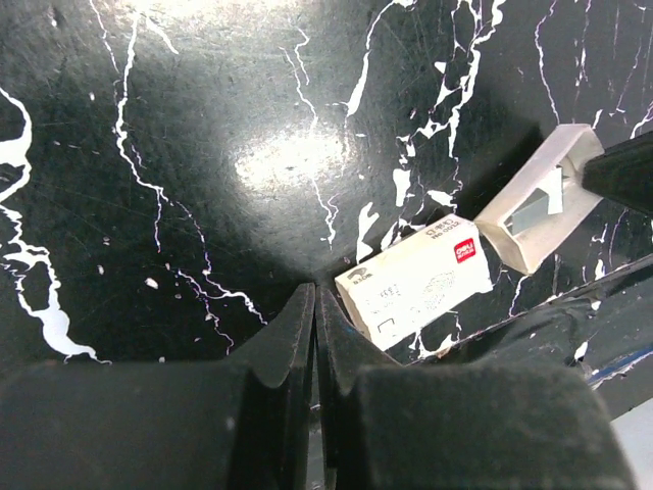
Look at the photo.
<question>What's the depth of the spot at (313,161) in this frame?</question>
<answer>13.3 cm</answer>
<question>What is the range offset of the spot at (340,102) behind the spot at (225,355)?</question>
<answer>4.5 cm</answer>
<question>Estimate the camera's range to the spot at (516,230).</question>
<answer>15.6 cm</answer>
<question>What's the straight distance from the spot at (340,102) over to the spot at (558,161)?</question>
<answer>8.9 cm</answer>
<question>Estimate the distance that separates the spot at (225,355) and the spot at (236,234).</question>
<answer>5.6 cm</answer>
<question>depth from camera for the spot at (236,234)</question>
<answer>13.2 cm</answer>
<question>Do you think the spot at (558,161) or the spot at (595,347) is closer to the camera?</question>
<answer>the spot at (558,161)</answer>
<question>Estimate, in the real 3D scene, the distance from the spot at (516,230) to the spot at (595,347).</question>
<answer>15.3 cm</answer>
